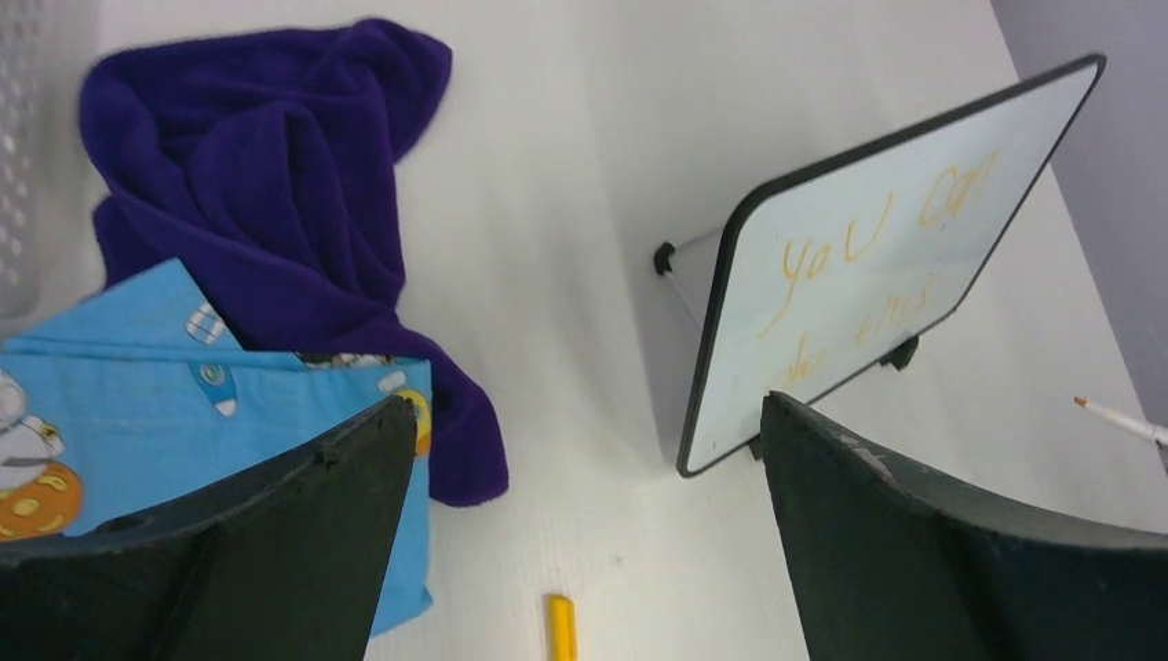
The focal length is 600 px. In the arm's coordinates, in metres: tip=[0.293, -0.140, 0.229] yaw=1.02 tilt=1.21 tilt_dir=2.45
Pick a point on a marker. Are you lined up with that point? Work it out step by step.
Marker: at (561, 609)
Spot straight below the gripper: (461, 468)
Gap right in the picture ≈ 0.064 m
Gap up in the picture ≈ -0.077 m
Picture right, in the arm's axes = (cos(yaw), sin(yaw)) = (cos(1.02), sin(1.02)) = (0.523, 0.852)
Picture up, in the arm's axes = (-sin(yaw), cos(yaw)) = (-0.852, 0.523)
Move = gap right × picture right + gap up × picture up = 0.064 × (0.523, 0.852) + (-0.077) × (-0.852, 0.523) = (0.099, 0.014) m
New position = tip + move = (0.293, -0.140) + (0.099, 0.014) = (0.392, -0.126) m
Length of the move = √(0.099² + 0.014²) = 0.100 m
Lined up (within 0.02 m)? 0.100 ≥ 0.02, so no
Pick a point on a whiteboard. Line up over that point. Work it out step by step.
Whiteboard: at (857, 244)
Spot straight below the gripper: (461, 468)
Gap right in the picture ≈ 0.177 m
Gap up in the picture ≈ 0.107 m
Picture right, in the arm's axes = (cos(yaw), sin(yaw)) = (cos(1.02), sin(1.02)) = (0.523, 0.852)
Picture up, in the arm's axes = (-sin(yaw), cos(yaw)) = (-0.852, 0.523)
Move = gap right × picture right + gap up × picture up = 0.177 × (0.523, 0.852) + 0.107 × (-0.852, 0.523) = (0.001, 0.207) m
New position = tip + move = (0.293, -0.140) + (0.001, 0.207) = (0.294, 0.067) m
Length of the move = √(0.001² + 0.207²) = 0.207 m
Lined up to begin with (within 0.02 m)? 0.207 ≥ 0.02, so no
